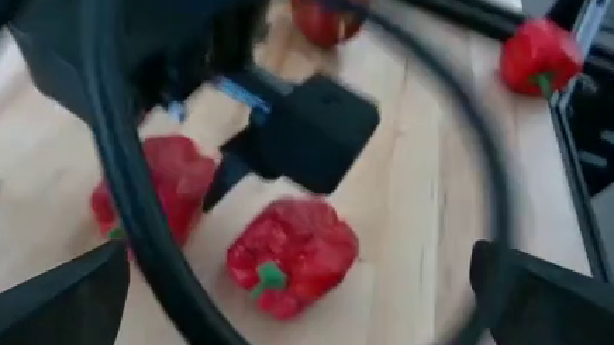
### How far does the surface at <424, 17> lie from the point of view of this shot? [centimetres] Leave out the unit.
62.4

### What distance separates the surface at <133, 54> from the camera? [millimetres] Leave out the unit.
139

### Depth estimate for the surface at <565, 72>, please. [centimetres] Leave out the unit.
53.5

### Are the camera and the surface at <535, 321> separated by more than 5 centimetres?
Yes

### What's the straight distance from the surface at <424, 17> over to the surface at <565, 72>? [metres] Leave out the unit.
0.184

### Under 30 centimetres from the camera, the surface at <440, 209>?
No

